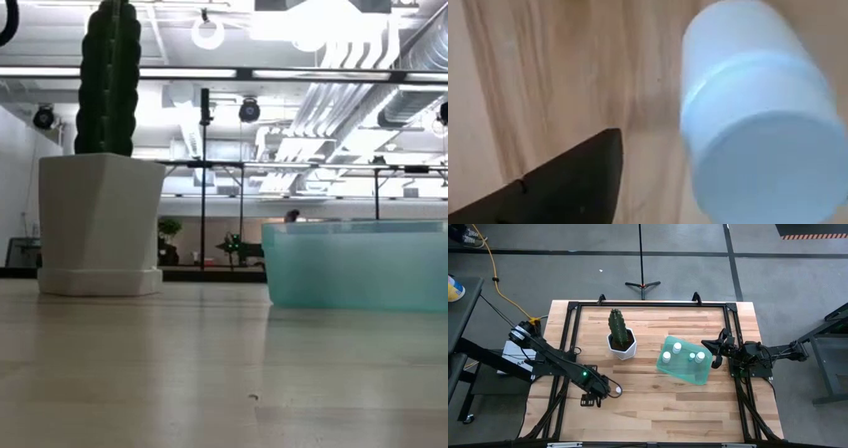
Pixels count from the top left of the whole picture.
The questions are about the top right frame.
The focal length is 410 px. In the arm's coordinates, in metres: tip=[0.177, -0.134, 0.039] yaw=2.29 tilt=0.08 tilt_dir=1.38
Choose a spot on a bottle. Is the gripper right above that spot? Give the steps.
Bottle: at (766, 148)
Spot straight below the gripper: (737, 153)
Gap right in the image ≈ 0.004 m
Gap up in the image ≈ 0.012 m
Image right, in the arm's axes = (cos(yaw), sin(yaw)) = (cos(2.29), sin(2.29)) = (-0.659, 0.752)
Image up, in the arm's axes = (-sin(yaw), cos(yaw)) = (-0.752, -0.659)
Move = gap right × image right + gap up × image up = 0.004 × (-0.659, 0.752) + 0.012 × (-0.752, -0.659) = (-0.012, -0.005) m
Target = tip + move = (0.177, -0.134) + (-0.012, -0.005) = (0.165, -0.139) m
Length of the move = √((-0.012)² + (-0.005)²) = 0.013 m
Lined up (within 0.02 m)? 0.013 < 0.02, so yes
